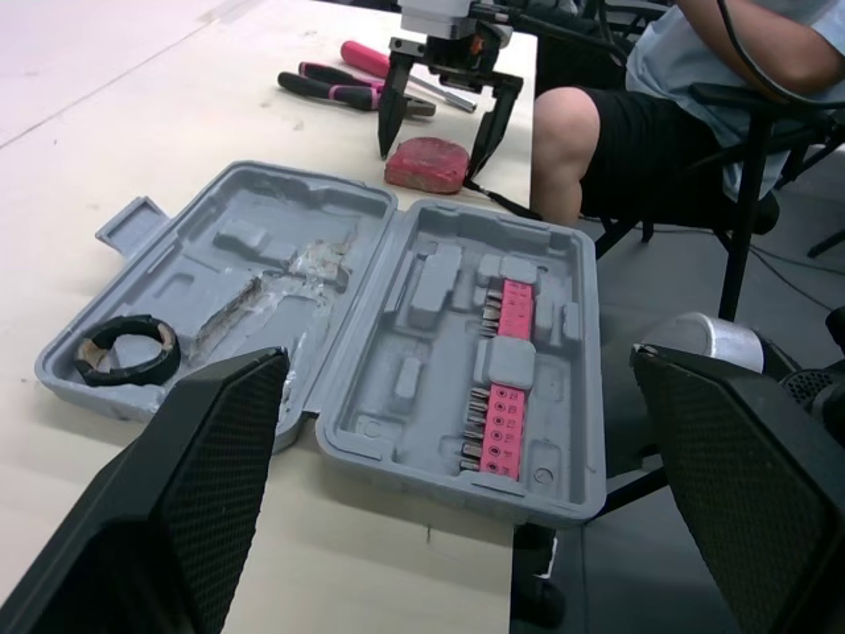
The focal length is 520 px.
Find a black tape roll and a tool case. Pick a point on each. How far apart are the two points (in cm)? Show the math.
Black tape roll: at (151, 373), depth ≈ 22.9 cm
Tool case: at (304, 263), depth ≈ 30.5 cm
Gap across the image ≈ 7.6 cm
Depth gap = 30.5 - 22.9 = 7.6 cm
Distance = sqrt(gap across the image^2 + depth gap^2) = sqrt(7.6^2 + 7.6^2) = 10.7 cm
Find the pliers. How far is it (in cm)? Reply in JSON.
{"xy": [321, 82], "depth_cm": 48.8}
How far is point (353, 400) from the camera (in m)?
0.234
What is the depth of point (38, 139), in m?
0.388
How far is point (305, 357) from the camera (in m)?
0.255
